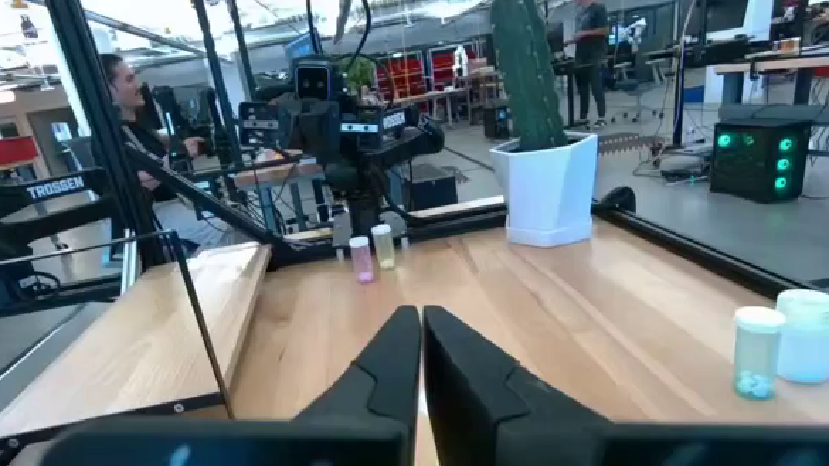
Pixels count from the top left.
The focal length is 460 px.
[request] Give the lateral move that would center the gripper on the bluish-tinted bottle at <757, 351>.
[reply] 253 mm to the right
[request] The bluish-tinted bottle at <757, 351> - up or down from the tool axis in the wrist image?
[reply] down
[request] How far does the hand need to go straight ahead to be even with the bluish-tinted bottle at <757, 351>?
[reply] 173 mm
